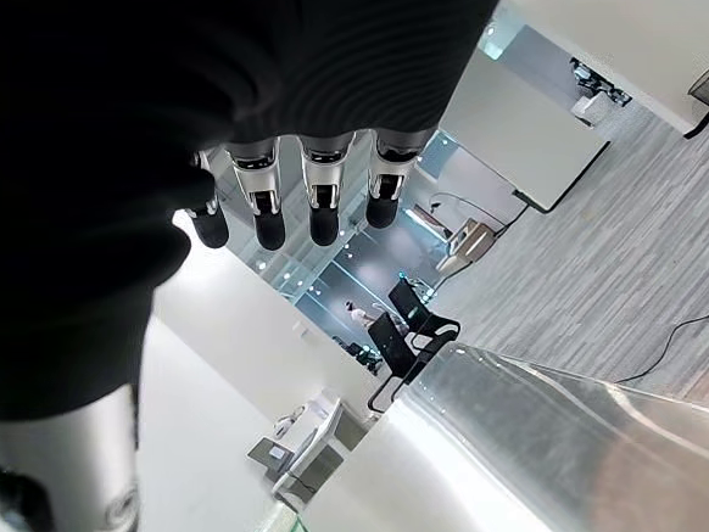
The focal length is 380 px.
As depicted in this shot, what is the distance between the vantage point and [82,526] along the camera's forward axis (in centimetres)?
6.0

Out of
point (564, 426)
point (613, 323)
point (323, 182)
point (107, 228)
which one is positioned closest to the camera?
point (107, 228)

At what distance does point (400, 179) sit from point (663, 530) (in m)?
0.15

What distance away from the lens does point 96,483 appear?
0.06 m

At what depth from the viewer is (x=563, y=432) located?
0.21 metres

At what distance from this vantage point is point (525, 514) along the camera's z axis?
0.589ft

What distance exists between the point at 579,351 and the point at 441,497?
6.909ft

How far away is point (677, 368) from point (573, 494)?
1.75m

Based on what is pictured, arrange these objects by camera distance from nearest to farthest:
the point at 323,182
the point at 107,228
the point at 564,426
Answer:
the point at 107,228 → the point at 323,182 → the point at 564,426

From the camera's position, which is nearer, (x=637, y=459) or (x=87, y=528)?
(x=87, y=528)

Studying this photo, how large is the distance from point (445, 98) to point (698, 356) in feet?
6.14

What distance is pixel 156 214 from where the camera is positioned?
52 mm

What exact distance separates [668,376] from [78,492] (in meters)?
1.93

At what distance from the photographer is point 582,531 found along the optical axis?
0.16m

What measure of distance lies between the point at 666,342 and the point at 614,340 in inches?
10.58

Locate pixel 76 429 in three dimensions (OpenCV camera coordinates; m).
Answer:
(-0.041, 0.024, 0.054)

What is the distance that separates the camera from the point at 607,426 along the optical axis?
0.19 m

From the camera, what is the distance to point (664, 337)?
5.487 feet

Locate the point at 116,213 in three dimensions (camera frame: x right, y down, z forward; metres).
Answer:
(-0.030, -0.007, 0.047)

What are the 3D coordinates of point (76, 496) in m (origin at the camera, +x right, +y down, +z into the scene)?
(-0.045, 0.037, 0.058)

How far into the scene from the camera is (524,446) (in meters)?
0.22

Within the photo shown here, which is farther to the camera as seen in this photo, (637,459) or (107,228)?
(637,459)

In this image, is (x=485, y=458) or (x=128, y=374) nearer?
(x=128, y=374)
